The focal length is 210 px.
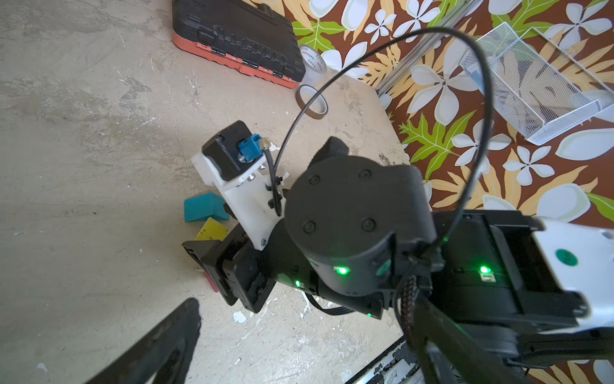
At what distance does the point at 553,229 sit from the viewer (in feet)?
0.444

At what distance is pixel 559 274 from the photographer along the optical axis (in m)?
0.121

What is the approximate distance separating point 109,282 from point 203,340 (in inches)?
4.42

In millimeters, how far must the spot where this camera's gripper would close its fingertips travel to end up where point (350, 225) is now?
42

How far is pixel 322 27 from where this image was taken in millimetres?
625

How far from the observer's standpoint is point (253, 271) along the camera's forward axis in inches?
7.28

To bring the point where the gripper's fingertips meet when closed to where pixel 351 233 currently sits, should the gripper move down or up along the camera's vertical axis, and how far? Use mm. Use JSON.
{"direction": "up", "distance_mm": 32}

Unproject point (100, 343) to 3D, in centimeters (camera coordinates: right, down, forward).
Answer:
(-19.2, 13.4, 20.1)

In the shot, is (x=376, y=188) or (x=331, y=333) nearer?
(x=376, y=188)

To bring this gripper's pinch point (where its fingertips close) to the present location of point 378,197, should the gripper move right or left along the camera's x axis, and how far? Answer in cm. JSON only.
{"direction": "right", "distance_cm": 3.6}

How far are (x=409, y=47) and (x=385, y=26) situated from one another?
0.533 ft

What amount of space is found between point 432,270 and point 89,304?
294 millimetres

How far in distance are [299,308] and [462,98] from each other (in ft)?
2.527

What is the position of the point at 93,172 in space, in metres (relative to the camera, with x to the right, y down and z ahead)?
(-0.246, -0.018, 0.249)

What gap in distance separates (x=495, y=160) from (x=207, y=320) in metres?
0.793

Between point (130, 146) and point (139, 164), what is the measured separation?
27 mm

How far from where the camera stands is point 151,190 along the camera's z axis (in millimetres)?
275

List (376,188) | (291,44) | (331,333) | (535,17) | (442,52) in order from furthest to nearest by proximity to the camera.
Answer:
(442,52) → (535,17) → (291,44) → (331,333) → (376,188)

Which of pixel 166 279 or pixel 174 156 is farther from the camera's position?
pixel 174 156

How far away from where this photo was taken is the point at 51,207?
21.9cm

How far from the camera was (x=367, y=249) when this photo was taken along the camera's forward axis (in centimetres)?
9.3

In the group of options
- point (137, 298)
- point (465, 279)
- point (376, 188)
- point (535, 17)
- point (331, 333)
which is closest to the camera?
point (376, 188)

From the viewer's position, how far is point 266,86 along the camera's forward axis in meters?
0.488

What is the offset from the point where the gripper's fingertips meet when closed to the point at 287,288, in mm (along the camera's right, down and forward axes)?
(-26, 88, 228)

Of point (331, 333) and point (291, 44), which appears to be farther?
point (291, 44)

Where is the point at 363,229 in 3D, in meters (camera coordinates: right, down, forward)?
(0.026, 0.017, 0.098)

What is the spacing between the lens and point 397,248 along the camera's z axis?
9.4 centimetres
